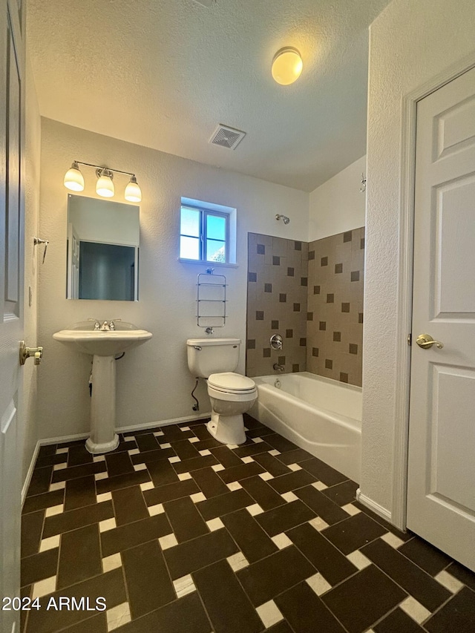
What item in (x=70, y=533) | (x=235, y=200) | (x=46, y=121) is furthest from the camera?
(x=235, y=200)

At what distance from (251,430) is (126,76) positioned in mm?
2620

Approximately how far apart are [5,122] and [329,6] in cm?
163

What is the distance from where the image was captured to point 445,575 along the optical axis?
108 centimetres

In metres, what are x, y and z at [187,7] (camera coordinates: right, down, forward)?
(-0.24, -1.48, 1.32)

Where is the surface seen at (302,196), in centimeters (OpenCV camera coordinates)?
(72, -132, 304)

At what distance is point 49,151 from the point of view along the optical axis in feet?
6.46

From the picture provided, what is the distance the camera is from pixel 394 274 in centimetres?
133

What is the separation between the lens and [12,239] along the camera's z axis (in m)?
0.68

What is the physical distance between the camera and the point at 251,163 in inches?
99.3

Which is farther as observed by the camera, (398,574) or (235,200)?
(235,200)

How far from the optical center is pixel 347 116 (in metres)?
2.00

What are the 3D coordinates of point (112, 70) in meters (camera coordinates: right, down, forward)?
(-0.73, -1.43, 1.60)

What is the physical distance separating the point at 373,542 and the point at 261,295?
2049 mm

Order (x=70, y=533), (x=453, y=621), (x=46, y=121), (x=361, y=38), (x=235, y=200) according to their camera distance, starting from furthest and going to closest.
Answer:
1. (x=235, y=200)
2. (x=46, y=121)
3. (x=361, y=38)
4. (x=70, y=533)
5. (x=453, y=621)

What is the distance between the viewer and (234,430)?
212 cm

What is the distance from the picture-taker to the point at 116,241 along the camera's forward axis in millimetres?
2199

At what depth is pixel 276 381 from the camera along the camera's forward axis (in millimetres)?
2848

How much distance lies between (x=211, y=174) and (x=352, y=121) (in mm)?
1217

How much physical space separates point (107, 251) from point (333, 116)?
1.96m

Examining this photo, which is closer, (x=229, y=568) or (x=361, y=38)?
(x=229, y=568)

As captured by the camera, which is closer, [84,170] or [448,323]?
[448,323]

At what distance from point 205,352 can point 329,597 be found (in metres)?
1.68
